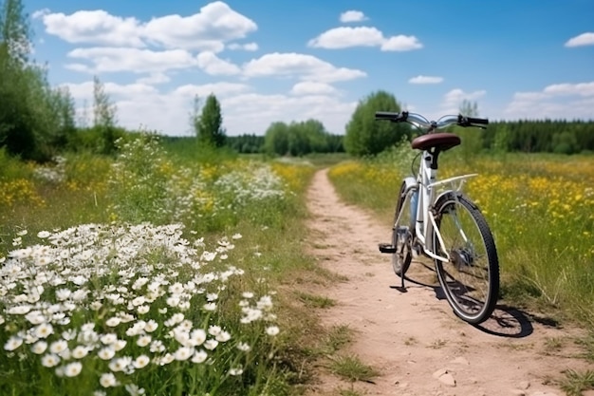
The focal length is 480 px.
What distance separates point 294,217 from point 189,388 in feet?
25.7

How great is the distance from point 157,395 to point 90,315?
675 millimetres

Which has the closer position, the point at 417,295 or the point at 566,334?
the point at 566,334

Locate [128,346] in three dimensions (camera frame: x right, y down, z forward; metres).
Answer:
(-0.88, 0.78, 2.54)

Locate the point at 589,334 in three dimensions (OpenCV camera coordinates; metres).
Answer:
(2.21, 1.03, 3.65)

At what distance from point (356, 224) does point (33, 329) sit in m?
8.52

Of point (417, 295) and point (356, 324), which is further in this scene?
point (417, 295)

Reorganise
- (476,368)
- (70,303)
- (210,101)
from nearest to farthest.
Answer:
(70,303) → (476,368) → (210,101)

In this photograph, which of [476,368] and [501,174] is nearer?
[476,368]

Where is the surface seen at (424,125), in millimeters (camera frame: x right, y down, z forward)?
(1328, -751, 5031)

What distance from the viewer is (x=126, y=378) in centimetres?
229

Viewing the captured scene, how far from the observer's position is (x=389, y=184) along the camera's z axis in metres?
14.9

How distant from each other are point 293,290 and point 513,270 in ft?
7.83

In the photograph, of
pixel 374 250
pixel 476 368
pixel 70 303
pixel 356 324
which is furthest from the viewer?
pixel 374 250

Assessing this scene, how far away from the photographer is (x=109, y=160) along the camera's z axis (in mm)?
18359

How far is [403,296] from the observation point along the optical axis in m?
5.10

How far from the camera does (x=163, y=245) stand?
3.80 meters

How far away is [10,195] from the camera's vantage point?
10.1 metres

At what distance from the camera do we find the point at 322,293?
17.1 feet

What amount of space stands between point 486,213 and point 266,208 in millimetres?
4409

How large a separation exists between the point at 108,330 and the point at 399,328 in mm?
2533

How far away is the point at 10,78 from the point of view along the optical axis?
19922 millimetres

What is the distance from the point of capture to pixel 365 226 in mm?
10062
